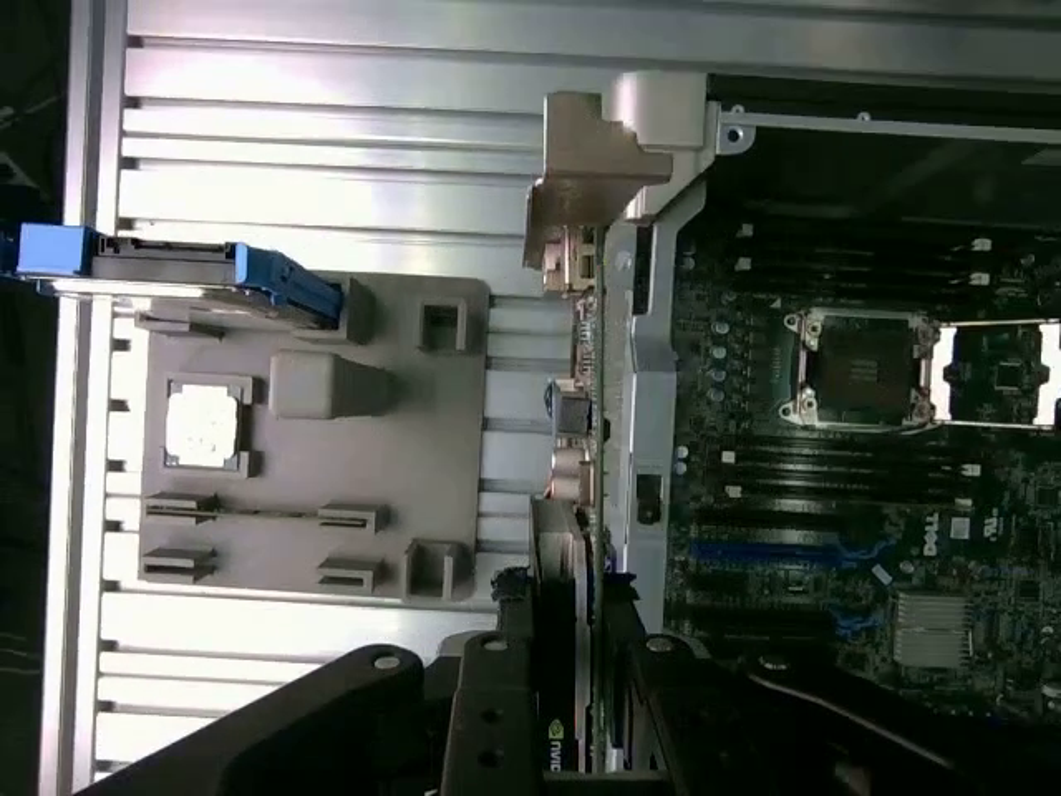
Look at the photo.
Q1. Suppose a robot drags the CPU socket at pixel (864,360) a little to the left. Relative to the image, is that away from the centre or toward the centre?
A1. Toward the centre.

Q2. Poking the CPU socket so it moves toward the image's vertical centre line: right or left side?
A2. Right.

